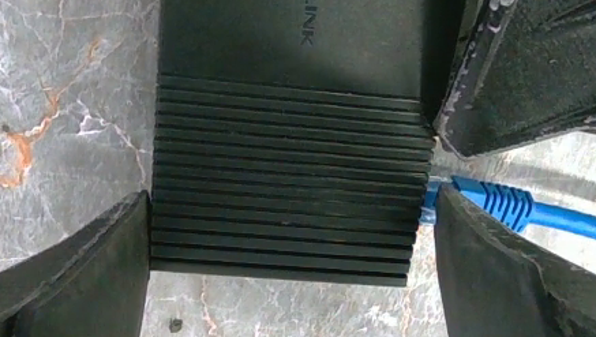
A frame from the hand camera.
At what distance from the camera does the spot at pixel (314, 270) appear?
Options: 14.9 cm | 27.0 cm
14.9 cm
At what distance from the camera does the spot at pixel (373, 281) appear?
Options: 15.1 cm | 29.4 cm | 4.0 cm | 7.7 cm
15.1 cm
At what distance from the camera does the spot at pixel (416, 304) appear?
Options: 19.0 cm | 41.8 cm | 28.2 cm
19.0 cm
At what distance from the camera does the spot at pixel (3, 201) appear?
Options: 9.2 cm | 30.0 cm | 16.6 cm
16.6 cm
